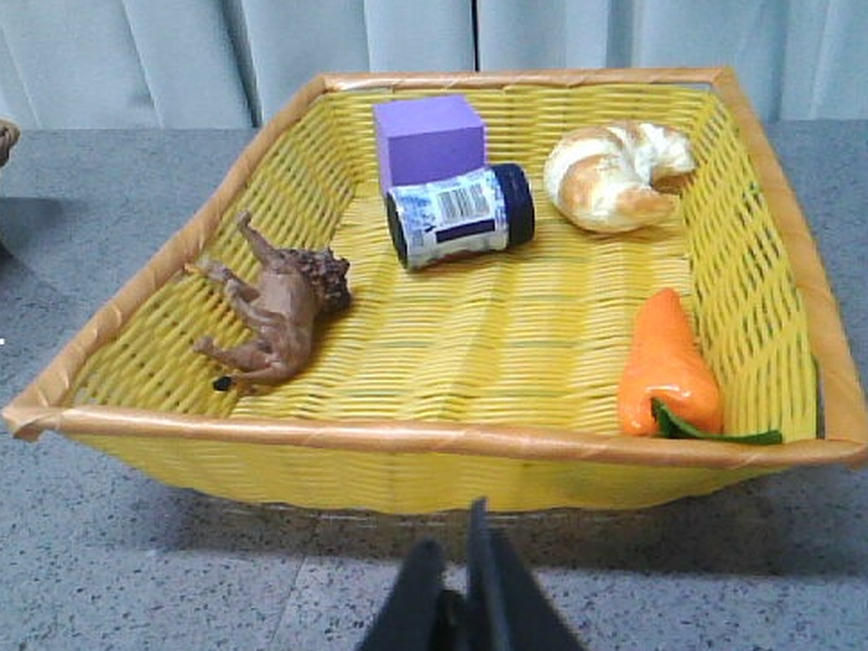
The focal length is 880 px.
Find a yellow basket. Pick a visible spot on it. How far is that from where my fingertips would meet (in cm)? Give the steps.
Where the fingertips would meet: pixel (468, 605), depth ≈ 11.7 cm
Yellow basket: pixel (461, 384), depth ≈ 41.2 cm
Forward = object depth - fingertip depth = 41.2 - 11.7 = 29.5 cm
Right of the fingertips ≈ 0.4 cm
Down from the fingertips ≈ -2.2 cm
Straight-line distance = sqrt(forward^2 + right^2 + down^2) = sqrt(29.5^2 + 0.4^2 + (-2.2)^2) = 29.6 cm
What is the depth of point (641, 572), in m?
0.328
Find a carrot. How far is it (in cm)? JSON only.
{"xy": [664, 370], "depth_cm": 34.6}
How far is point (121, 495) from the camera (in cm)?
38.1
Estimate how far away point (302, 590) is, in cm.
33.1
